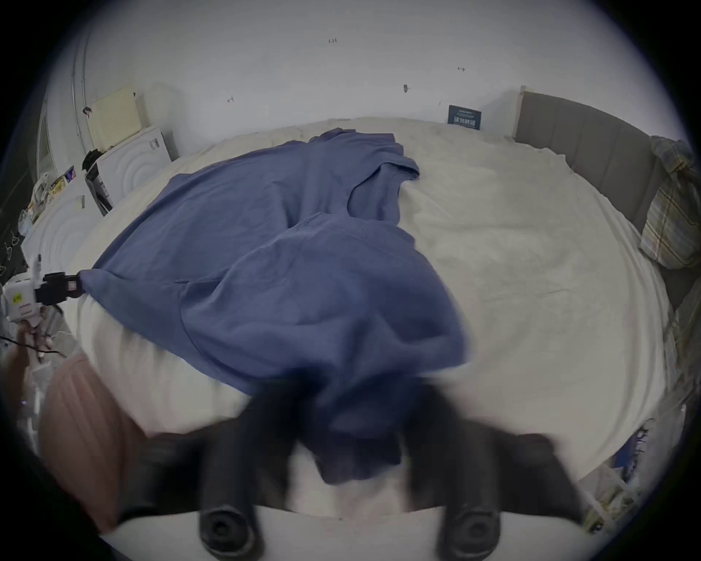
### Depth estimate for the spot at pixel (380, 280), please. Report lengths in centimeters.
13.1 centimetres.

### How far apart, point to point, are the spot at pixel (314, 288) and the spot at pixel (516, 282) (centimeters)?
17.1 centimetres.

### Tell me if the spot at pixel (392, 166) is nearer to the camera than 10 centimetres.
No.

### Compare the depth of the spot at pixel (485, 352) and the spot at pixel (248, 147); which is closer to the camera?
The spot at pixel (485, 352).

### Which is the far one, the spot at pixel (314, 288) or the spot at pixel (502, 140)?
The spot at pixel (502, 140).

